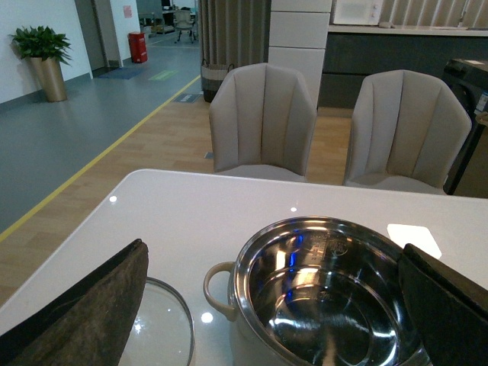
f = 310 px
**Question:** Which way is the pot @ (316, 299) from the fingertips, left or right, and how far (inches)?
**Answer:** 3.9 in right

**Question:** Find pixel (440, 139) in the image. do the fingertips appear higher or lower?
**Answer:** lower

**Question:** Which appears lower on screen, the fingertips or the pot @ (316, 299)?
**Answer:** the pot @ (316, 299)

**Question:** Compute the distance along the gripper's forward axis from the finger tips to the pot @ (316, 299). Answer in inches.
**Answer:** ~8.9 in

